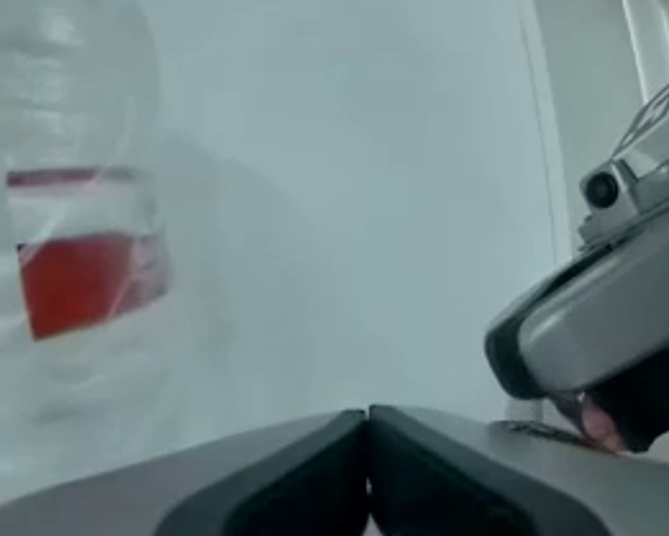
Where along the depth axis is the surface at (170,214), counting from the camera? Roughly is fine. The range from the camera to the surface at (170,214) is 498 mm.
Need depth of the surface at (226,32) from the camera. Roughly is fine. The camera is separated from the surface at (226,32) by 511 mm.
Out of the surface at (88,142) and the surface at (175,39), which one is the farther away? Of the surface at (88,142) and the surface at (175,39), the more distant from the viewpoint is the surface at (175,39).
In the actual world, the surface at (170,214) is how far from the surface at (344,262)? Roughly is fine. The distance of the surface at (170,214) from the surface at (344,262) is about 277 mm.
